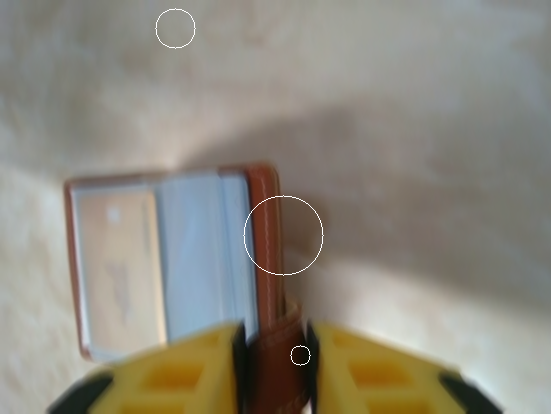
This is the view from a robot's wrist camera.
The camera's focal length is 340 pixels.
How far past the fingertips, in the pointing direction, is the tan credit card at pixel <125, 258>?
7.3 cm
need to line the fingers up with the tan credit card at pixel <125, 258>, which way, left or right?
Left
